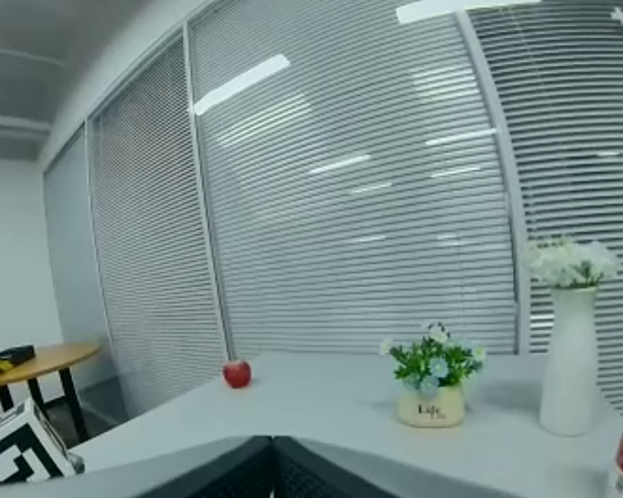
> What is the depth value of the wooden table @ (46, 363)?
Around 112.6 centimeters
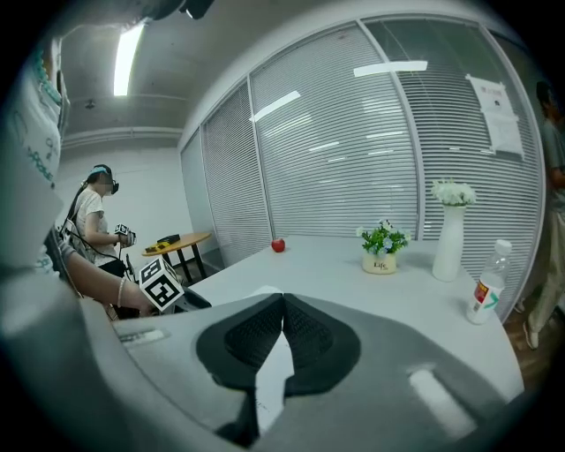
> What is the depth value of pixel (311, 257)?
Around 64.3 centimeters
